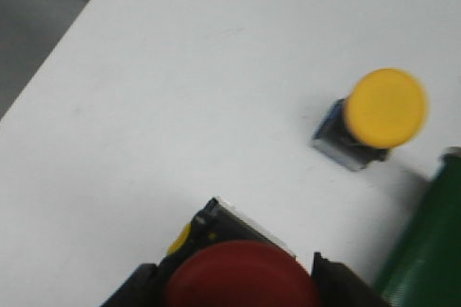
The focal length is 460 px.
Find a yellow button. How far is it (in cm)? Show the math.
Location: (384, 107)
Edges: (356, 138), (415, 79)
Apparent size = √((415 - 356)² + (138 - 79)²) = 83 px
True size ≈ 4.0 cm
Depth = focal length × true size / apparent size = 460 × 4.0 / 83 = 22.2 cm
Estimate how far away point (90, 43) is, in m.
0.296
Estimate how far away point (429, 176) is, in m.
0.296
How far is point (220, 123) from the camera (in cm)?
29.4
